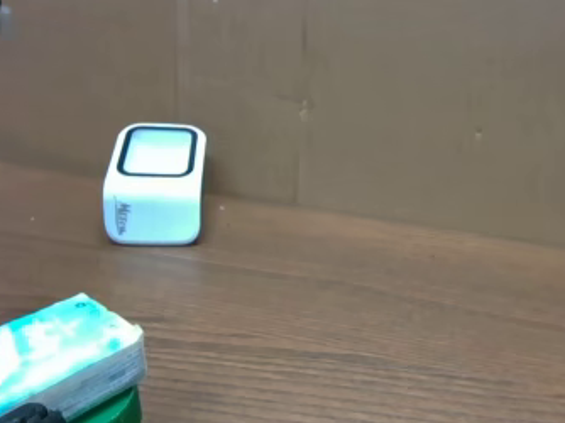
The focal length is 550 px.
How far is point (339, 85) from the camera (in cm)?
58.9
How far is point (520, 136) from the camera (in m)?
0.574
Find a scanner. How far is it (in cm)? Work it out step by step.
Position in the image: (156, 183)
Edge pixels: (104, 181), (202, 187)
Span in the image = √((202 - 104)² + (187 - 181)²) = 98 px
Physical span ≈ 9.0 cm
Depth = focal length × physical span / span in the image = 550 × 9.0 / 98 = 50.5 cm
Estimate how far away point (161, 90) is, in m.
0.630
